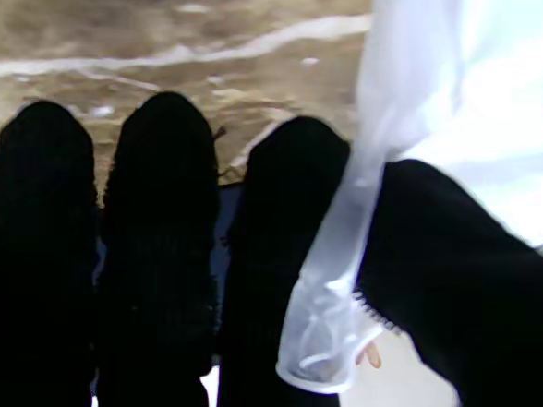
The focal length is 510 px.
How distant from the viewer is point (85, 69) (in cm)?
10.4

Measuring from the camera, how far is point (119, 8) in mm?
90

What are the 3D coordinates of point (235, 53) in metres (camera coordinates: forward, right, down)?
(0.119, -0.009, -0.034)

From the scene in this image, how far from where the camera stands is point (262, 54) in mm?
125

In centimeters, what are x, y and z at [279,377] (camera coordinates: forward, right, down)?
(9.3, 0.1, 3.2)

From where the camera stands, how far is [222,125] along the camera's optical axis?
6.44 inches

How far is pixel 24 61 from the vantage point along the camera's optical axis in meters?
0.09

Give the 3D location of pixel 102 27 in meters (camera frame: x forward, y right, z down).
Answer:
(0.093, -0.031, -0.033)

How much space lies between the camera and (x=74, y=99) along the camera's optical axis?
11.4cm

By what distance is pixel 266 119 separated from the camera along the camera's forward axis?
168 mm

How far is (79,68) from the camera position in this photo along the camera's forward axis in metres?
0.10

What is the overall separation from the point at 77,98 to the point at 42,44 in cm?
2.4

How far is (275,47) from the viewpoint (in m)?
0.12

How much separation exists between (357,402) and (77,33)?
2.249 feet
